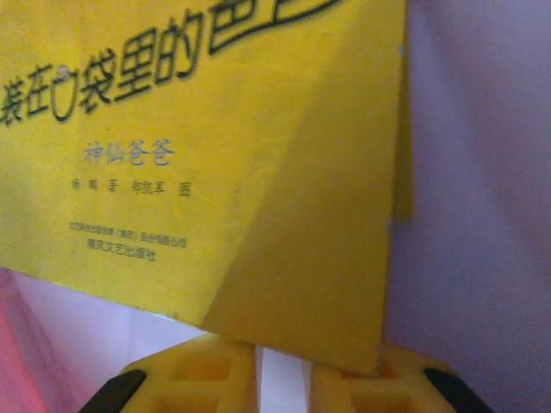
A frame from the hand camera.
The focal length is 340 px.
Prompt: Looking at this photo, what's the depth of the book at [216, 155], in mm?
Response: 76 mm

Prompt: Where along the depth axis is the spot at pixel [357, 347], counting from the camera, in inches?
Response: 2.4 in

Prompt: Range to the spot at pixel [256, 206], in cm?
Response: 7.1 cm

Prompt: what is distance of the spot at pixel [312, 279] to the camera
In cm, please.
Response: 6.5 cm

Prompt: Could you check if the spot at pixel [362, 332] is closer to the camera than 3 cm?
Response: no

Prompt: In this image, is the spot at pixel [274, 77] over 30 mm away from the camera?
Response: yes

